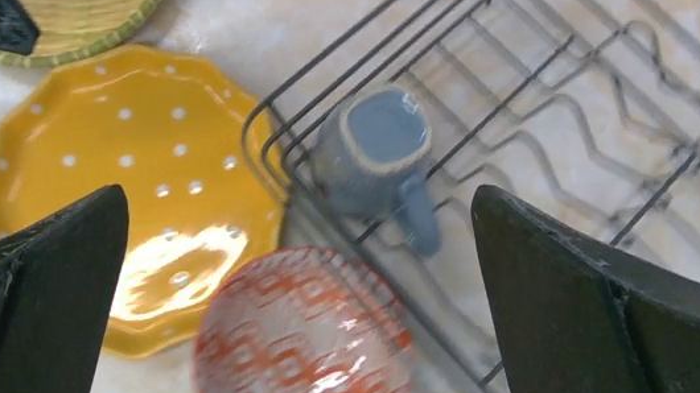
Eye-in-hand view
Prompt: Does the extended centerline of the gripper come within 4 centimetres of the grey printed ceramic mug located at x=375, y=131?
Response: Nope.

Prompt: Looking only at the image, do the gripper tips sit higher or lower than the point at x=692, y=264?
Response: Higher.

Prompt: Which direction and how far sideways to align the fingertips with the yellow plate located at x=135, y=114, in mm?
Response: Left 117 millimetres.

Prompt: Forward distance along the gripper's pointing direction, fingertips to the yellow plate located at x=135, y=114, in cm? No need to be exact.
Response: 17 centimetres.

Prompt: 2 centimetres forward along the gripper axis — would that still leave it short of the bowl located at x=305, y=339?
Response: Yep.

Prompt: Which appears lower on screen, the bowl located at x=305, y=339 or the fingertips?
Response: The bowl located at x=305, y=339.

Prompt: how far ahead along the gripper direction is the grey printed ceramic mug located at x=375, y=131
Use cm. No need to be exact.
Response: 9 centimetres.

